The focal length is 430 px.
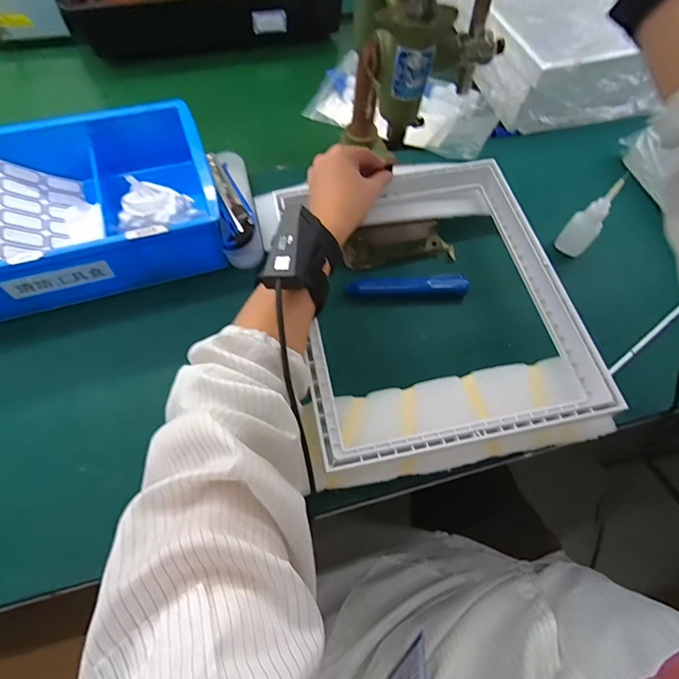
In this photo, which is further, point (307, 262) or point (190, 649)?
point (307, 262)

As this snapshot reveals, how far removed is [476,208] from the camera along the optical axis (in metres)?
0.54

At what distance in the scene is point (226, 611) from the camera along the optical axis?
0.21 metres

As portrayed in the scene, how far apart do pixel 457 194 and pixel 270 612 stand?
481 mm

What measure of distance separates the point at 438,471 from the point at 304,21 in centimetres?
71.5

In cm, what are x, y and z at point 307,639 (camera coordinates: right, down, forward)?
(-1.7, 15.7, 22.5)

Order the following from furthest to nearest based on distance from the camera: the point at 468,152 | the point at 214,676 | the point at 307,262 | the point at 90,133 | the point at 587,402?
the point at 468,152 → the point at 90,133 → the point at 587,402 → the point at 307,262 → the point at 214,676

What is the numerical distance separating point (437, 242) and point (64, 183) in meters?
0.47

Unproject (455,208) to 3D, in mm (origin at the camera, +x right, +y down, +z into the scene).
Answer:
(145, -163, 536)

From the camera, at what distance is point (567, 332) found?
16.93 inches

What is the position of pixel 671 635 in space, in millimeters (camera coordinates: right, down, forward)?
(187, 166, 241)

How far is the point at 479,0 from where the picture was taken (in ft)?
1.26

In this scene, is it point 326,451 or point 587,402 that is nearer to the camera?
point 326,451

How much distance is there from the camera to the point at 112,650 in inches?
8.31

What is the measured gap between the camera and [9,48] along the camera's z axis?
2.264 ft

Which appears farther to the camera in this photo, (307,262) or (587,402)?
(587,402)

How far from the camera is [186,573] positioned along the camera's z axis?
228 millimetres

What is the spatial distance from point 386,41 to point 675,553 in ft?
4.12

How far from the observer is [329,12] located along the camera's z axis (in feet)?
2.26

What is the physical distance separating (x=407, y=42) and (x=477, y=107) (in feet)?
1.14

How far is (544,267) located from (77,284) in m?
0.50

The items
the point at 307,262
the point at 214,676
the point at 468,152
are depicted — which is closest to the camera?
the point at 214,676

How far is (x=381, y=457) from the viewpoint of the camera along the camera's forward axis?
1.198 ft
